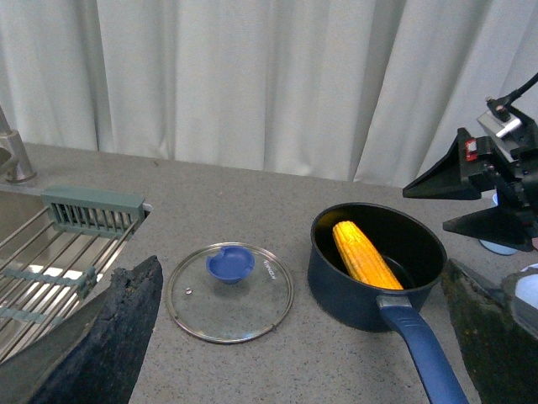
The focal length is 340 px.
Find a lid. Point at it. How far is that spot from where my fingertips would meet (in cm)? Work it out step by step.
Where the fingertips would meet: pixel (302, 267), depth ≈ 10.2 cm
Lid: pixel (229, 292), depth ≈ 44.8 cm
Ahead = object depth − fingertip depth = 44.8 − 10.2 = 34.6 cm
Right of the fingertips ≈ -6.3 cm
Down from the fingertips ≈ 9.6 cm
Distance = √(ahead² + right² + down²) = √(34.6² + (-6.3)² + 9.6²) = 36.5 cm
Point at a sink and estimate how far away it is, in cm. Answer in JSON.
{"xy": [50, 269], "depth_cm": 58.5}
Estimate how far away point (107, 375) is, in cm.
7.1
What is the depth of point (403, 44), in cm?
55.7
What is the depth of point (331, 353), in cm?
38.2
